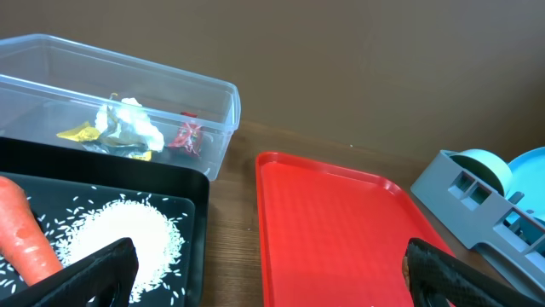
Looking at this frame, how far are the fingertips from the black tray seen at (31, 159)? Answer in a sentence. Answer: Distance from the claw tips to the black tray seen at (31, 159) is estimated at 13.1 inches.
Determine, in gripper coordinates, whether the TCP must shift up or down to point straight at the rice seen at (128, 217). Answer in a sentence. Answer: In the end effector's frame, the vertical direction toward the rice seen at (128, 217) is down.
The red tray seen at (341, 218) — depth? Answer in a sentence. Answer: The depth of the red tray seen at (341, 218) is 16.5 inches.
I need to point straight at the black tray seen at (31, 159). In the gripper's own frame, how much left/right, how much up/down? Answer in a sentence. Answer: The sideways and vertical offset from the gripper's axis to the black tray seen at (31, 159) is 10.4 inches to the left and 2.5 inches down.
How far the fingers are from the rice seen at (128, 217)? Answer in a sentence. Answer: The distance separating the rice seen at (128, 217) from the fingertips is 10.1 inches.
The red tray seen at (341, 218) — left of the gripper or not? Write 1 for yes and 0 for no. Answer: 0
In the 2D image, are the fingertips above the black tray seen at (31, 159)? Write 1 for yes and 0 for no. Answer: 0.
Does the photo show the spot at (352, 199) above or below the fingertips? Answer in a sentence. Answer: The spot at (352, 199) appears above the fingertips in the photo.
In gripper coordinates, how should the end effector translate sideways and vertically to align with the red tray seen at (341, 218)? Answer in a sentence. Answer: In gripper coordinates, pointing the fingers straight at the red tray seen at (341, 218) calls for a shift of 4.1 inches to the right and 7.8 inches down.
